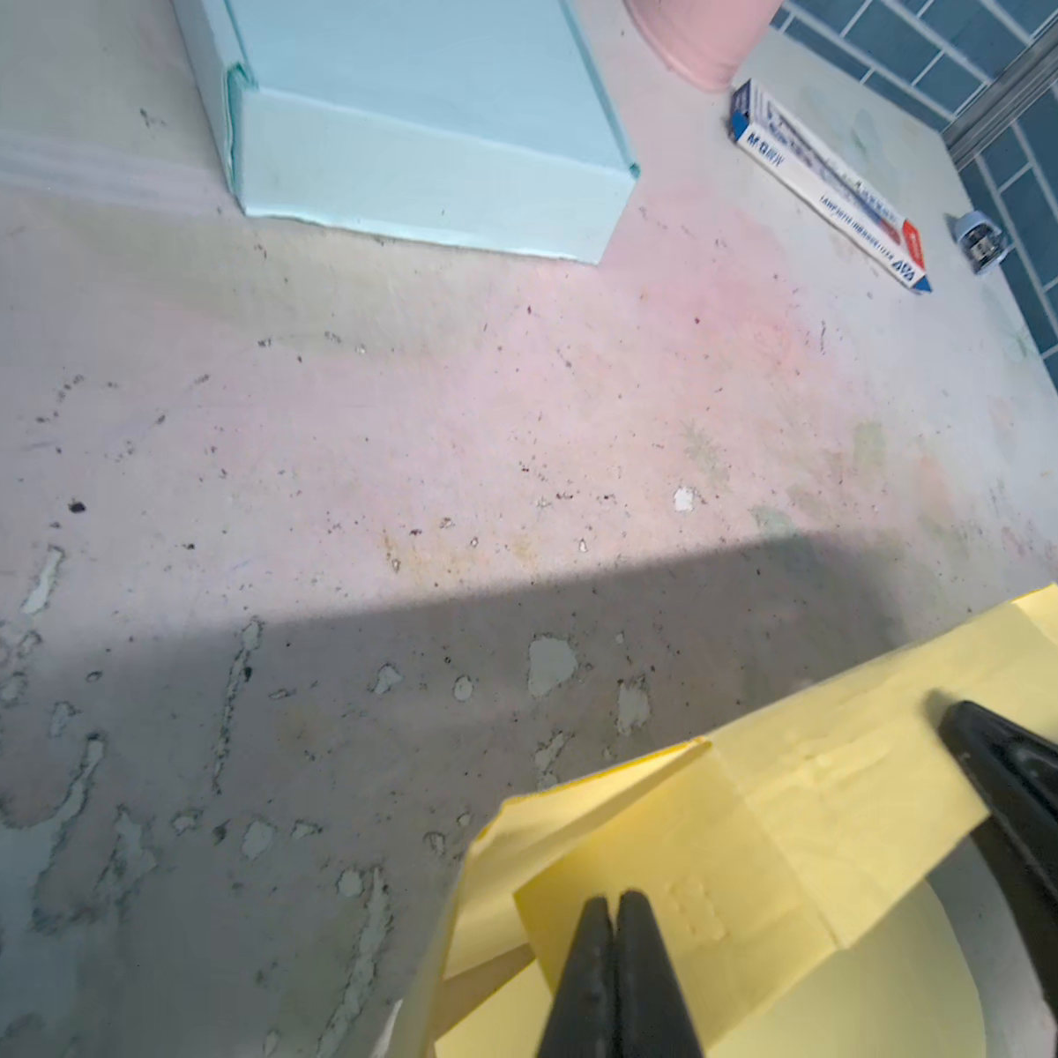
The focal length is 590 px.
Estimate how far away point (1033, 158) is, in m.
0.668
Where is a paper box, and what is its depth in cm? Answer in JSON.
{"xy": [407, 119], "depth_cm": 19.7}
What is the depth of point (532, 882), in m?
0.105
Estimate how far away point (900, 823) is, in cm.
11.8
